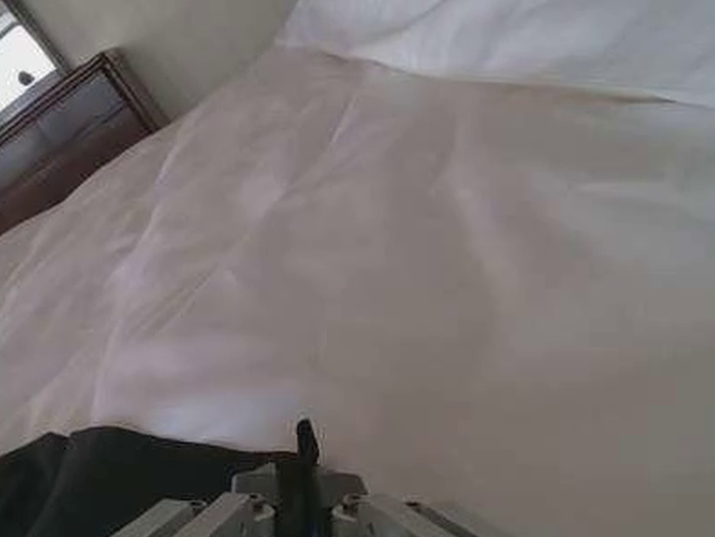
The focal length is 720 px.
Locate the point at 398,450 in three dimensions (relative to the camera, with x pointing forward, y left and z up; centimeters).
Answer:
(21.1, -1.2, -5.4)

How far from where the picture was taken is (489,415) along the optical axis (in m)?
0.204

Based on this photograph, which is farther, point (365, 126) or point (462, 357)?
point (365, 126)

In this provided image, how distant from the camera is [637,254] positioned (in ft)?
0.733

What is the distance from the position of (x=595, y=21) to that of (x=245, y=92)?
72.2 cm

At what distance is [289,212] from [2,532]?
214mm

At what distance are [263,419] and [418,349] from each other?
0.199 ft

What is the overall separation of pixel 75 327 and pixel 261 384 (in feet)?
1.087

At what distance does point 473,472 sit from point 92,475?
161mm

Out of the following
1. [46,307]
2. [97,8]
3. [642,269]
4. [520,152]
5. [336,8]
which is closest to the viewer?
[642,269]

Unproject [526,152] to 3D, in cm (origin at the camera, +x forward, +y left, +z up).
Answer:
(31.3, -6.9, 4.7)

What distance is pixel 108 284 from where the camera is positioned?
58.6cm

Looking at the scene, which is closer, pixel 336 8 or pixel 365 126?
pixel 365 126

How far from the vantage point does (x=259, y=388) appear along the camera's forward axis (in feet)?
0.876

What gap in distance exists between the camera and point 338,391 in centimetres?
24.4

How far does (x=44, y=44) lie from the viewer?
3.097 m

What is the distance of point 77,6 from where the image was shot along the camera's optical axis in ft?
10.205

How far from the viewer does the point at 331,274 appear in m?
0.309

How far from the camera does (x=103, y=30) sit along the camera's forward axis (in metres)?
3.161

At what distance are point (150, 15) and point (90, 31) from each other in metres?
0.280

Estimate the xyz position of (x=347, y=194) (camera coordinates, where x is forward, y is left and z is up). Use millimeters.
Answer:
(368, 6, 37)

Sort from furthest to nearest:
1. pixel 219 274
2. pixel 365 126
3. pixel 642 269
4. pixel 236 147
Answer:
pixel 236 147
pixel 365 126
pixel 219 274
pixel 642 269
